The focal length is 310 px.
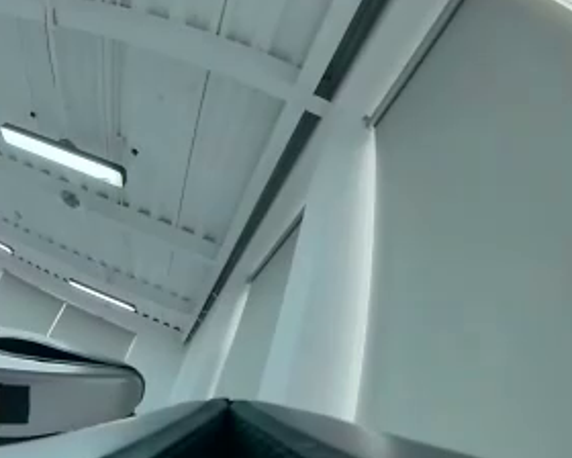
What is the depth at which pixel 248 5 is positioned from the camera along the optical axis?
1338 mm

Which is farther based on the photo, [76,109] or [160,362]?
[160,362]

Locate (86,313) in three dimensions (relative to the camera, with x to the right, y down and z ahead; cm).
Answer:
(-389.5, 168.3, 521.5)

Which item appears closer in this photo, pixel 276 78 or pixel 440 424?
pixel 440 424

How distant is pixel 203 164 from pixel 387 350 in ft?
6.255

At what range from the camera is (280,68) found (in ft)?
4.950

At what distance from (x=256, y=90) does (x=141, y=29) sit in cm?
70.7

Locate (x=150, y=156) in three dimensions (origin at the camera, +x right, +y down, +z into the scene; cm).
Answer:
(-103.9, -57.5, 222.8)

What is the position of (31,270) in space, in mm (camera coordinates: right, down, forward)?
(-5064, 819, 4940)

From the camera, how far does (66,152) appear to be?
1.849m

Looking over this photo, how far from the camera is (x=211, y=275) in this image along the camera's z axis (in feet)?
10.102

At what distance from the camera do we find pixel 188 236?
2889mm

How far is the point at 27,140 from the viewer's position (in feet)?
5.889

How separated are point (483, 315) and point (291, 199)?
1.487 m

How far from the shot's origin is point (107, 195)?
8.833 ft

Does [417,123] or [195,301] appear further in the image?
[195,301]

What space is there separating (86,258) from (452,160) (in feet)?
15.194

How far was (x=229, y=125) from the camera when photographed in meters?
1.919

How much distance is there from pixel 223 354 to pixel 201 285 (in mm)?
1652

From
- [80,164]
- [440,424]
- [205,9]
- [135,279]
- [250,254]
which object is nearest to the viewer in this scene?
[440,424]

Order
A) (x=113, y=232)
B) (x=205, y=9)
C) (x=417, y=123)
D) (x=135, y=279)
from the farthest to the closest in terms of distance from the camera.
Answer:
(x=135, y=279)
(x=113, y=232)
(x=205, y=9)
(x=417, y=123)

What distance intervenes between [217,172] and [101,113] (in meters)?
0.984

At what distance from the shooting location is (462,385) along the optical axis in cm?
43.5
